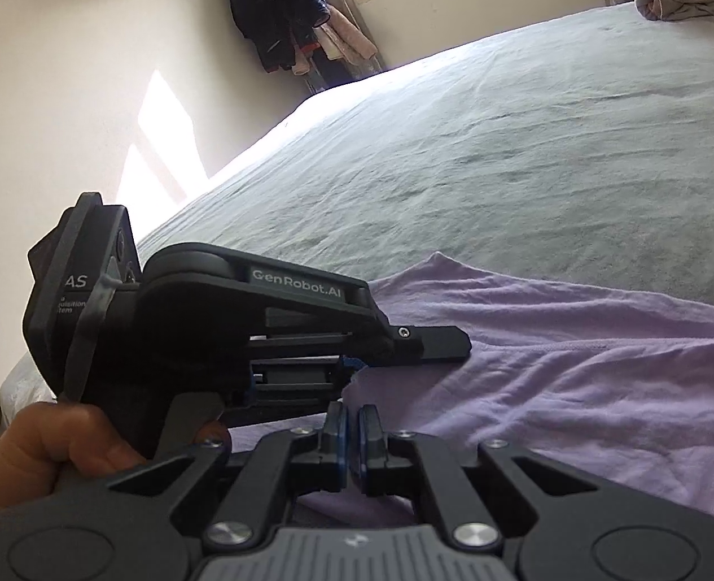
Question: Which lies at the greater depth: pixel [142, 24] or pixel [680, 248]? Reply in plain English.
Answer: I'd go with pixel [142, 24].

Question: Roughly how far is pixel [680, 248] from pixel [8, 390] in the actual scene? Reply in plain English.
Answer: 117.5 centimetres

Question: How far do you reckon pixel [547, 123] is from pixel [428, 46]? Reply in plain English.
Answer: 237.2 centimetres

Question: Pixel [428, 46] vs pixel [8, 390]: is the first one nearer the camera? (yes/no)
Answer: No.

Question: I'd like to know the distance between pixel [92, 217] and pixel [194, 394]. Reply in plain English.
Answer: My estimate is 9.4 centimetres.

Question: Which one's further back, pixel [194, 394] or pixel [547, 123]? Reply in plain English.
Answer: It would be pixel [547, 123].

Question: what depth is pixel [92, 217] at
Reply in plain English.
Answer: Roughly 16.4 centimetres from the viewpoint.

